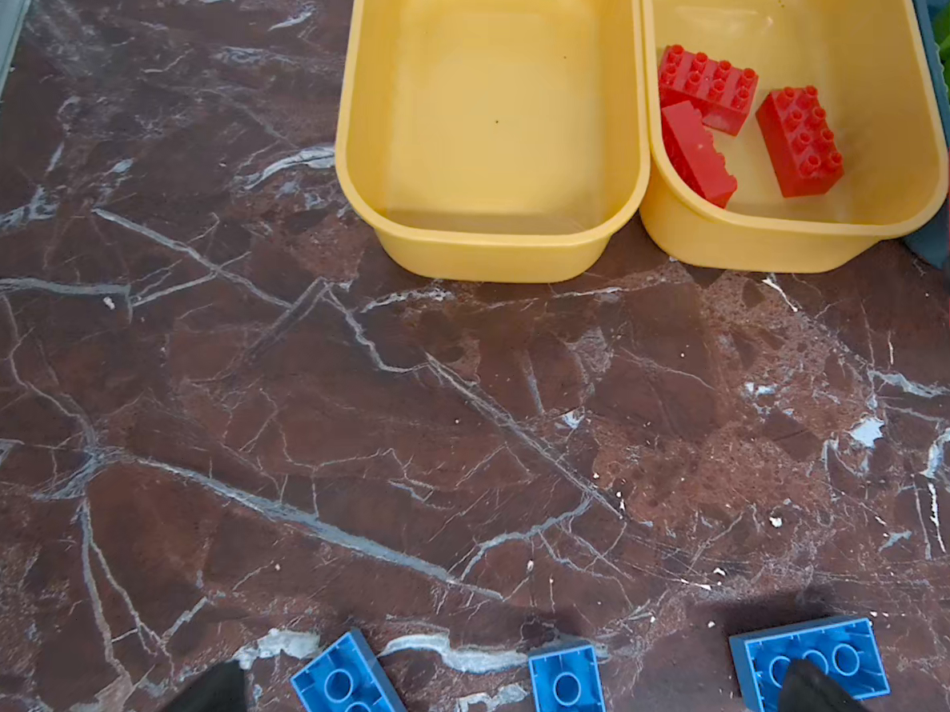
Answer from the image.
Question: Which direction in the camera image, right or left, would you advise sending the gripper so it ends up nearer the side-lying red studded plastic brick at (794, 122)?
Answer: Right

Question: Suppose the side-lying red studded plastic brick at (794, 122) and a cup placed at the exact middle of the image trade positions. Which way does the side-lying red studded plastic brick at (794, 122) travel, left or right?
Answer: Left

